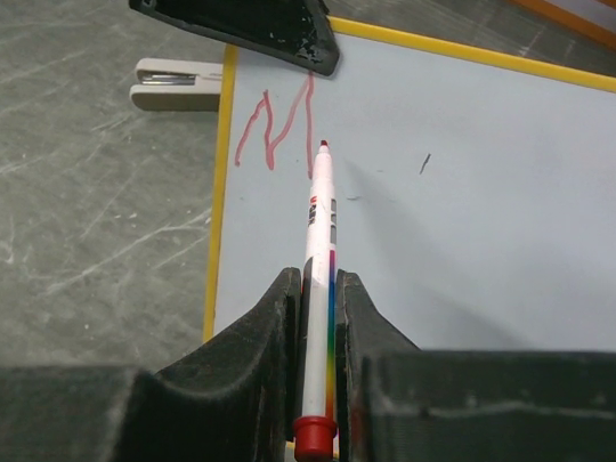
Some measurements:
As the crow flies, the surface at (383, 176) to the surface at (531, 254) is 8.6 centimeters.
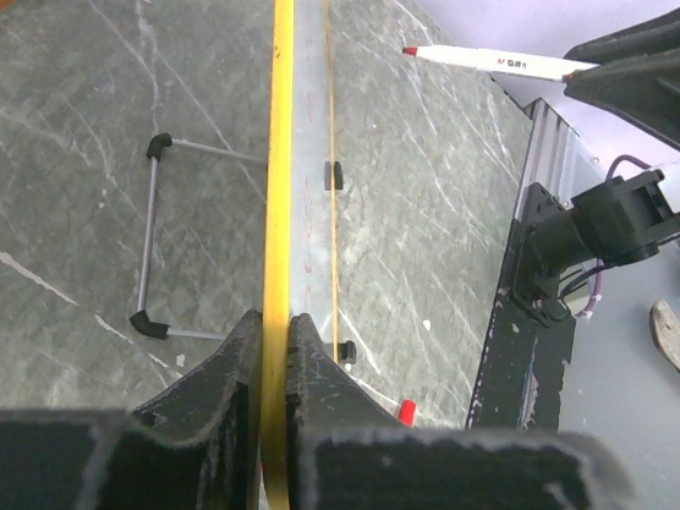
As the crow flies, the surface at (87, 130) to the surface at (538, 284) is 49.6 centimeters.
